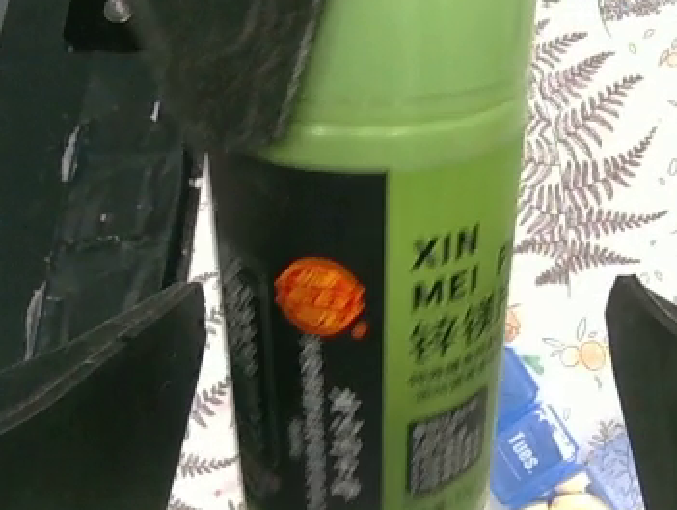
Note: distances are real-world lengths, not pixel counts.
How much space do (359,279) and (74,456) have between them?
4.2 centimetres

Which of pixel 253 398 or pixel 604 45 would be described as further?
pixel 604 45

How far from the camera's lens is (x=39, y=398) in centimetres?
9.3

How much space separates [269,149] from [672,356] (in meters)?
0.067

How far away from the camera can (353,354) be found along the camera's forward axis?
11.0 cm

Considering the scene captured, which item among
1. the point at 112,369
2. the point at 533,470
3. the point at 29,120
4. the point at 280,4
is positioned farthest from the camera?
the point at 29,120

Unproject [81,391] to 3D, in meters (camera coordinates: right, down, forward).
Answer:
(-0.032, 0.017, 0.100)

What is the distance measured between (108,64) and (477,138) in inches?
14.96

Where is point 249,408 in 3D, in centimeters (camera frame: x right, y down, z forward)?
(-1.4, 2.5, 12.8)

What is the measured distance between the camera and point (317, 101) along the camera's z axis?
9.2 cm

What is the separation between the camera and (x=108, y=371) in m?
0.108

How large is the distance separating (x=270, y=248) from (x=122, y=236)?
316 mm

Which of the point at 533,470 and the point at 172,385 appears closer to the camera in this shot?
the point at 172,385

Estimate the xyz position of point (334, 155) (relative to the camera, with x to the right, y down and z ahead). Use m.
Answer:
(0.000, -0.012, 0.094)

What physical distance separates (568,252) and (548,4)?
0.445 feet

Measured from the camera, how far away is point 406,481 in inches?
4.87

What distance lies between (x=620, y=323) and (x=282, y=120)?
8.4cm

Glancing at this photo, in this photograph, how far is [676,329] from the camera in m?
0.112

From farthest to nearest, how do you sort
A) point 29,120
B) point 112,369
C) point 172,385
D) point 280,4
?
point 29,120 > point 172,385 > point 112,369 > point 280,4

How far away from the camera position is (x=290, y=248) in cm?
10.4

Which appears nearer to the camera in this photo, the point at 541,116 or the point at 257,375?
the point at 257,375

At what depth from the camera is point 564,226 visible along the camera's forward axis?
0.353 meters

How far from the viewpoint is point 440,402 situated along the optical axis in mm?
118
